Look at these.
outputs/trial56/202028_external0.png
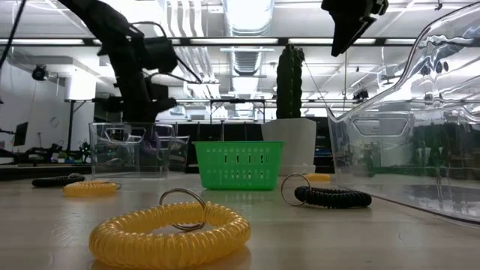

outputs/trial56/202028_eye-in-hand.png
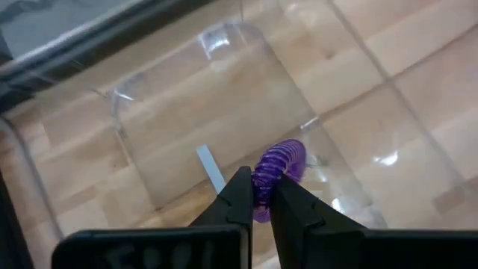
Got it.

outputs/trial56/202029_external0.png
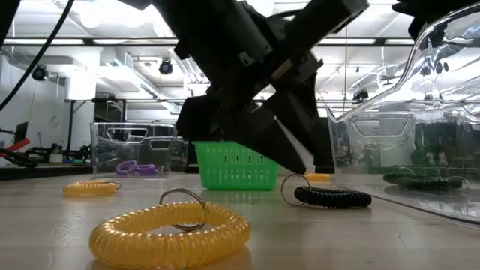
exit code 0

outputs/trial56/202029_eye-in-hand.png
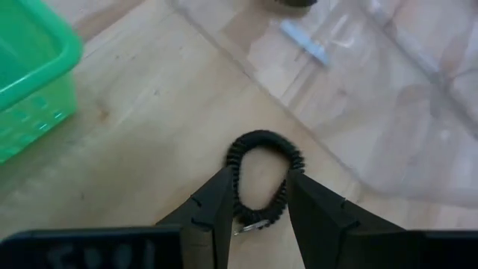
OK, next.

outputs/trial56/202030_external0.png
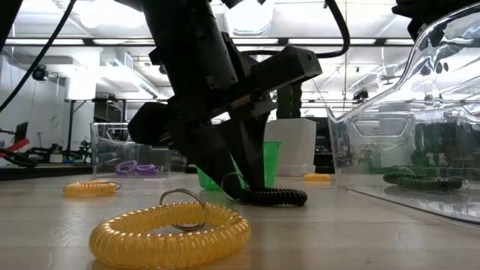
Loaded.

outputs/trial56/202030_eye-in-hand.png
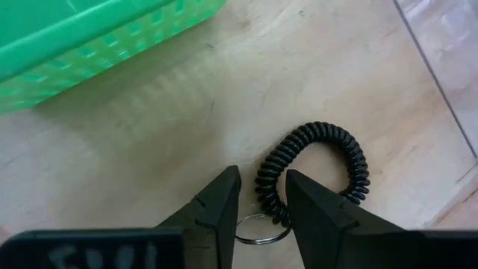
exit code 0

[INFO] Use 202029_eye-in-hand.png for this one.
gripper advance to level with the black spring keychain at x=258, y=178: 2.6 centimetres
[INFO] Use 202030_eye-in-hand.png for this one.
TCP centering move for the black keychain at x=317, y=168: 2.5 centimetres right, then 0.4 centimetres up
